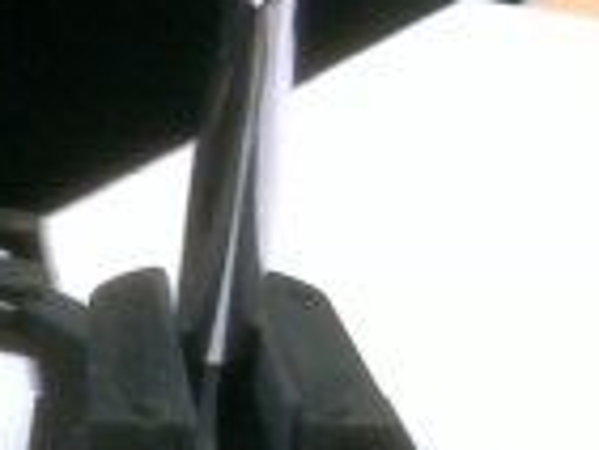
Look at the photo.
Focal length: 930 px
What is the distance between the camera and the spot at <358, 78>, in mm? 586 mm
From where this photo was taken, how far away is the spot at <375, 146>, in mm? 508 mm
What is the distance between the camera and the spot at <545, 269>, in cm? 38.9 cm
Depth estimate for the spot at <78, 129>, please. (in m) 1.051 m
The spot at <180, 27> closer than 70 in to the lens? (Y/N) Y
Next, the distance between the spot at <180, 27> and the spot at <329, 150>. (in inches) 23.8 in
